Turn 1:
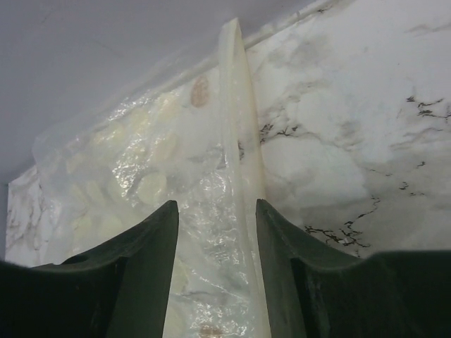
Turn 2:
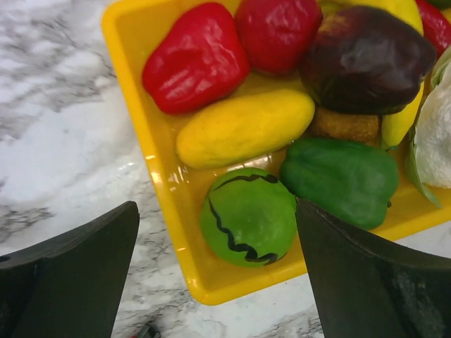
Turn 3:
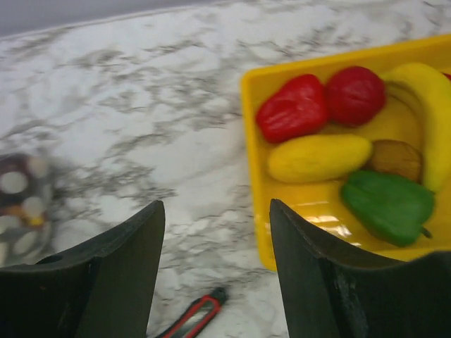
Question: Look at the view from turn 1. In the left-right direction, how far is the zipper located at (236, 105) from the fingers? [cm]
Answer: 1.4 cm right.

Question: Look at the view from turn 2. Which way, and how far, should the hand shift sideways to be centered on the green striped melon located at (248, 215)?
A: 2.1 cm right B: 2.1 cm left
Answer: A

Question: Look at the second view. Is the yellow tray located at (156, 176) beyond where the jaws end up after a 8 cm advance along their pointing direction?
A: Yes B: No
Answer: B

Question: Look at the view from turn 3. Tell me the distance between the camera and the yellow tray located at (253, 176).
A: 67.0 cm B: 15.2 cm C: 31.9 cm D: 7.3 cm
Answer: C

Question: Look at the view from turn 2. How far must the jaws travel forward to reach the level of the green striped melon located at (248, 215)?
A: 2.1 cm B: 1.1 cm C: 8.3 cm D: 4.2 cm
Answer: A

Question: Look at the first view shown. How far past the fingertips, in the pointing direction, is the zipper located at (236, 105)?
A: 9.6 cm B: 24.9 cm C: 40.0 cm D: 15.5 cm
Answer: A

